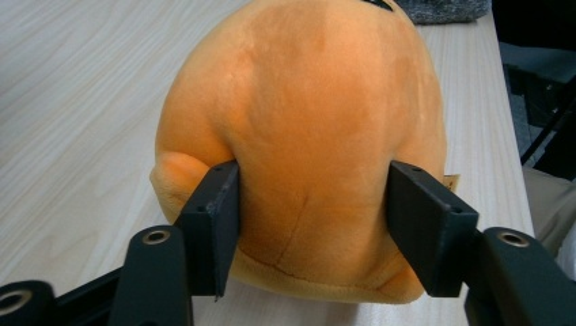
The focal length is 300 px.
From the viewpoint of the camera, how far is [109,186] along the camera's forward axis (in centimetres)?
17.6

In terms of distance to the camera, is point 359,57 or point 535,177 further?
point 535,177

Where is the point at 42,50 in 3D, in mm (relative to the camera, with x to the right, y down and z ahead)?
(-205, -94, 245)

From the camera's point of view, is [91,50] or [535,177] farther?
[535,177]

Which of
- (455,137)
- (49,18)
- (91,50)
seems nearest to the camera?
(455,137)

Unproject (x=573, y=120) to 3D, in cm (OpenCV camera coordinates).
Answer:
(39.8, -6.0, 40.8)

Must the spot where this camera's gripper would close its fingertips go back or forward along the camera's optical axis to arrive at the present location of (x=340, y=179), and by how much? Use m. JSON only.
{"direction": "back", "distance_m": 0.025}

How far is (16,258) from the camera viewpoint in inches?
5.94

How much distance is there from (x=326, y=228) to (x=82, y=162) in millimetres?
171

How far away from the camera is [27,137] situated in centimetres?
19.4

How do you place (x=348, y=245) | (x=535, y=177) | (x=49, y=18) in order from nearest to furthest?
(x=348, y=245) < (x=49, y=18) < (x=535, y=177)

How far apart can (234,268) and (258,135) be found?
48 millimetres

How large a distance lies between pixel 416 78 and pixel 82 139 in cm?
20.5

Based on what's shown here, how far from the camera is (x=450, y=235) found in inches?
2.75

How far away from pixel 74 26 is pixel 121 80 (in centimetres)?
9.6

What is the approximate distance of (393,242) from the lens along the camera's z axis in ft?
0.322

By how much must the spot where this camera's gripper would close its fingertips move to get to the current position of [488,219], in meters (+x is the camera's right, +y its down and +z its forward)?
(0.108, 0.026, 0.059)

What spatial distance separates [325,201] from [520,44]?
4.417ft

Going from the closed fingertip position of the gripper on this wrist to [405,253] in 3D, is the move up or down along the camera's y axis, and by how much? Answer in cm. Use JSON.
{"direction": "down", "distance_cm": 1.9}

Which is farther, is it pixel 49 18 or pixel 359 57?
pixel 49 18

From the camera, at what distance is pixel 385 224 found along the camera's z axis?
9.7 centimetres

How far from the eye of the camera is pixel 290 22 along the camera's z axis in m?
0.091

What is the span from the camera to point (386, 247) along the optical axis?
97 mm

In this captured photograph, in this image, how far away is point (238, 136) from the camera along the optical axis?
92 millimetres

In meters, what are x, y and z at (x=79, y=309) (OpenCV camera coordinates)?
(-0.043, 0.030, 0.061)

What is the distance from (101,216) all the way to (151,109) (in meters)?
0.084

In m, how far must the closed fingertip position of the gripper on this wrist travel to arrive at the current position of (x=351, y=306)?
0.073
